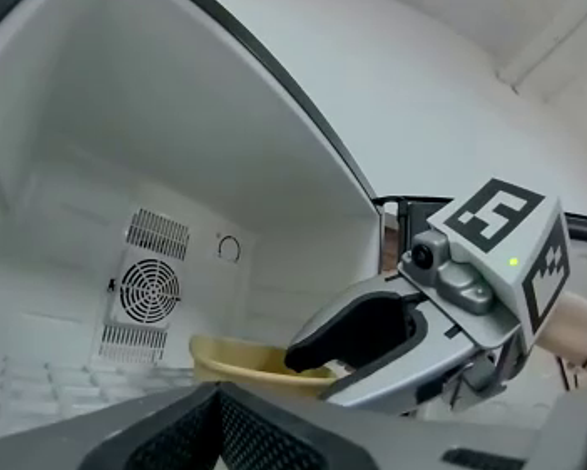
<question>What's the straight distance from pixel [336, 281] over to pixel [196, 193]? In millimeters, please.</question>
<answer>It comes to 218 millimeters.</answer>
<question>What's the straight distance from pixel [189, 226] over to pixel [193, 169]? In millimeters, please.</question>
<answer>It comes to 100 millimeters.</answer>
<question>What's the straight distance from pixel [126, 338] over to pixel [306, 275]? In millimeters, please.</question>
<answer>It comes to 257 millimeters.</answer>
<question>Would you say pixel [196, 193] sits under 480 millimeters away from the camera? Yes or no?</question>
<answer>Yes.</answer>
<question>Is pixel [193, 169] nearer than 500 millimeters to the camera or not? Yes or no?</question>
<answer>Yes.</answer>
